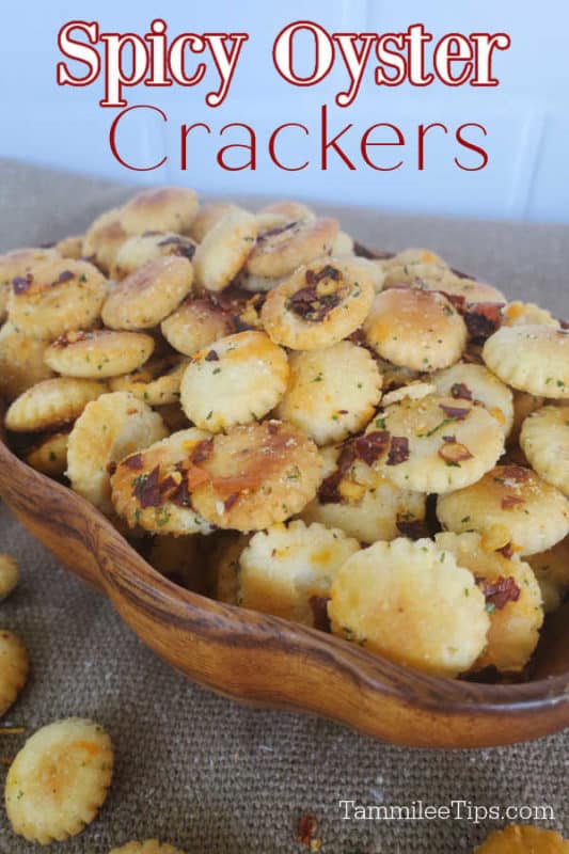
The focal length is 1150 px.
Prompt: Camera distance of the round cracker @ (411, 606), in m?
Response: About 0.164 meters.

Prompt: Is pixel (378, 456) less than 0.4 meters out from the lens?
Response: Yes.

